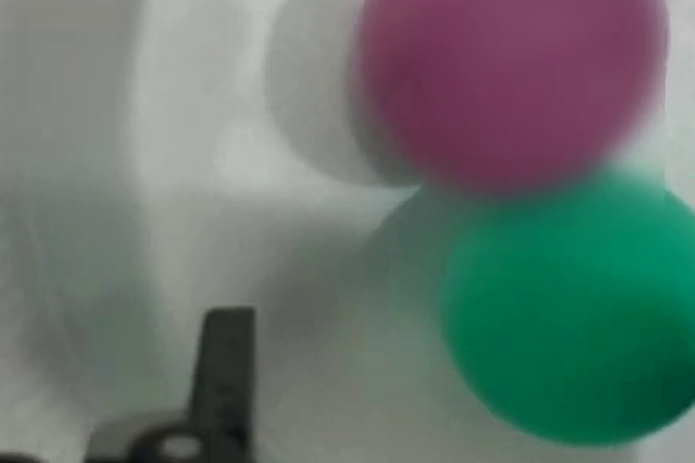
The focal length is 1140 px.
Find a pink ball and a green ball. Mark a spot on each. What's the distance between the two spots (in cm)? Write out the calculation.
Pink ball: at (513, 38), depth ≈ 13.9 cm
Green ball: at (591, 325), depth ≈ 15.3 cm
Gap in the image plane ≈ 3.9 cm
Depth gap = 15.3 - 13.9 = 1.4 cm
Distance = √(gap in the image plane² + depth gap²) = √(3.9² + 1.4²) = 4.1 cm
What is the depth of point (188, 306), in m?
0.181
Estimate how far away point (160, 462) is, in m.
0.119
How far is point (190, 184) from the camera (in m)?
0.175
